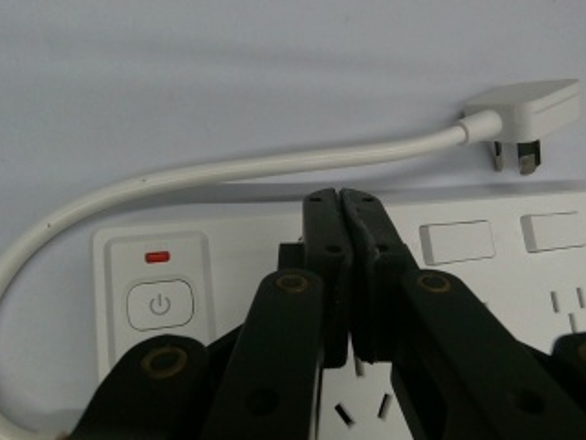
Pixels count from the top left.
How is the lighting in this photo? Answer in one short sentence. The lighting is dim and soft, giving the scene a greyish look.
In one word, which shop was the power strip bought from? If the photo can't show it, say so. Unknown
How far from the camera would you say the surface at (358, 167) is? I'd estimate 16.6 centimeters.
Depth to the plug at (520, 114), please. It's 14.7 centimeters away.
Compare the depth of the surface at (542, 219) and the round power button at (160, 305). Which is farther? My answer is the surface at (542, 219).
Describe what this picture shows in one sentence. A black robotic gripper is positioned over a white power strip, with a white cable and plug lying on the pale surface behind it.
